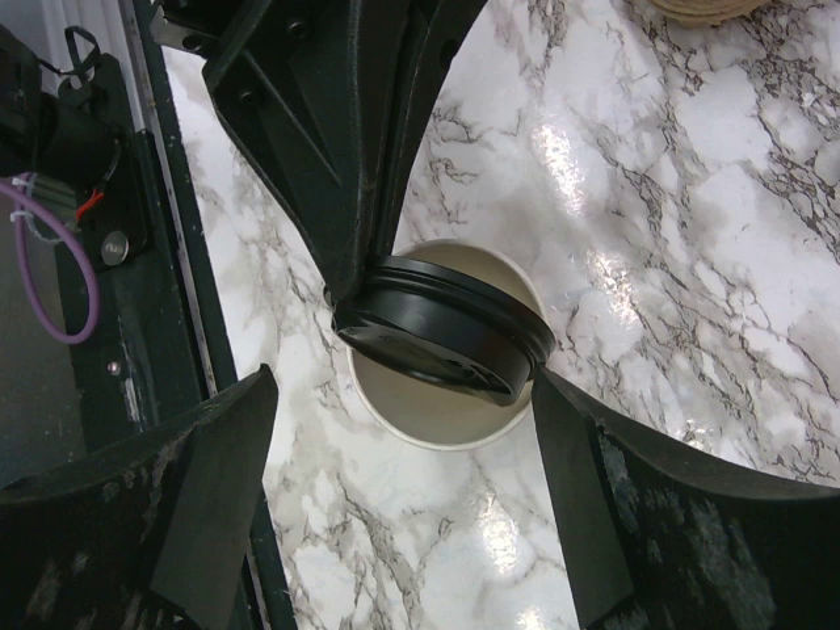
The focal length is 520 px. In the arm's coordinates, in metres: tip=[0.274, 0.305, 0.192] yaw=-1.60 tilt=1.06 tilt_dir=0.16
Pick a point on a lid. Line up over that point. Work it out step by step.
Lid: pixel (421, 318)
Spot straight below the gripper: (452, 389)
Error right in the image ≈ 0.003 m
Error up in the image ≈ 0.021 m
Image right, in the arm's axes = (cos(yaw), sin(yaw)) = (cos(-1.60), sin(-1.60)) = (-0.029, -1.000)
Image up, in the arm's axes = (-sin(yaw), cos(yaw)) = (1.000, -0.029)
Move = error right × image right + error up × image up = 0.003 × (-0.029, -1.000) + 0.021 × (1.000, -0.029) = (0.021, -0.004) m
Goal = tip + move = (0.274, 0.305) + (0.021, -0.004) = (0.295, 0.301) m
Length of the move = √(0.021² + (-0.004)²) = 0.021 m
Lined up to begin with (within 0.02 m)? 0.021 ≥ 0.02, so no
